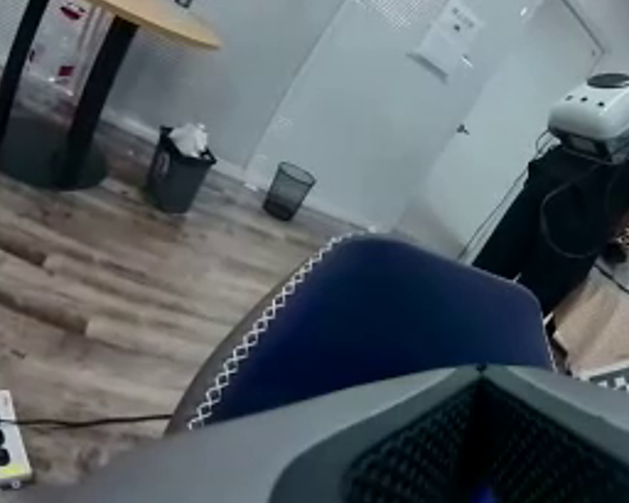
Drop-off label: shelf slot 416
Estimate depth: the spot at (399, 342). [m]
approximately 0.30 meters
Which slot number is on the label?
The label gives slot 416.
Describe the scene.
A tilted view shows a room with a wood-look floor and pale walls, with a dark blue padded surface with white zigzag stitching in front. Two dark bins stand near the wall, one with a white bag or paper sticking out, and a table with a light wooden top is at the upper left. At the right, a white device sits on something dark, near a door.
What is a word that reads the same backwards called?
A palindrome
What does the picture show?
It shows a room with a wood-look floor, two bins by the wall, a table, and a dark blue stitched surface up close.
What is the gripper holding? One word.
Nothing
